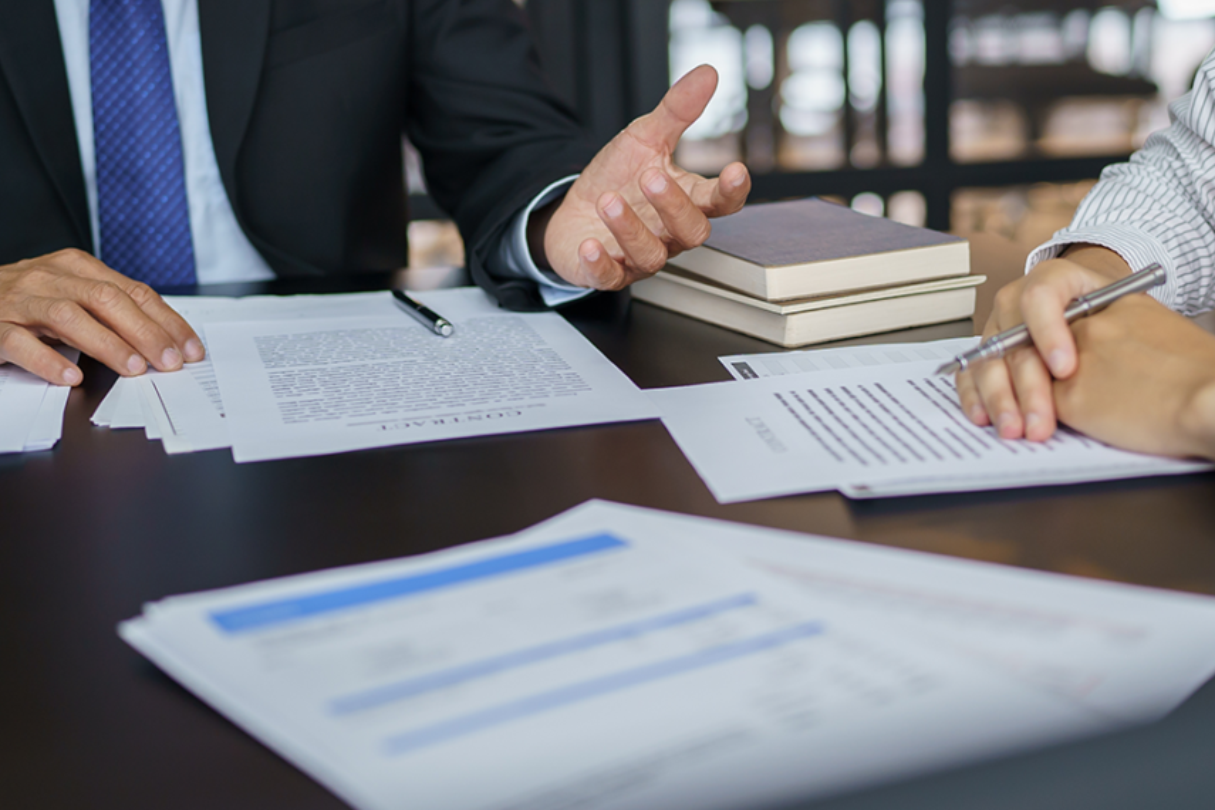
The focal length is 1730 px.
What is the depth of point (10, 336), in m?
0.936
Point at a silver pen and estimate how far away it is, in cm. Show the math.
Position in the image: (1069, 314)
Edges: (937, 373), (1164, 270)
Apparent size = √((1164 − 937)² + (373 − 270)²) = 249 px
True size ≈ 12.1 cm
Depth = focal length × true size / apparent size = 1730 × 12.1 / 249 = 84.1 cm
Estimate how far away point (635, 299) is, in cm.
111.3
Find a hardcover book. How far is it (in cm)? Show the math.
Position in the image: (813, 309)
Edges: (635, 299), (972, 311)
Apparent size = √((972 − 635)² + (311 − 299)²) = 337 px
True size ≈ 19.6 cm
Depth = focal length × true size / apparent size = 1730 × 19.6 / 337 = 100.6 cm
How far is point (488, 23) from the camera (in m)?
1.449
